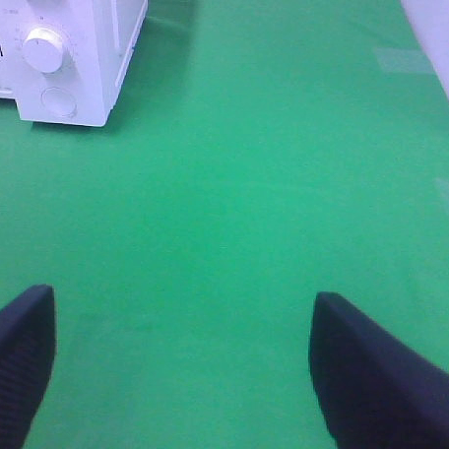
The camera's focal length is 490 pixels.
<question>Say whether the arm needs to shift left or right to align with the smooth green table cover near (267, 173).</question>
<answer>right</answer>
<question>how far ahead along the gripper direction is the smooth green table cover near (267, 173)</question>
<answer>around 37.5 cm</answer>
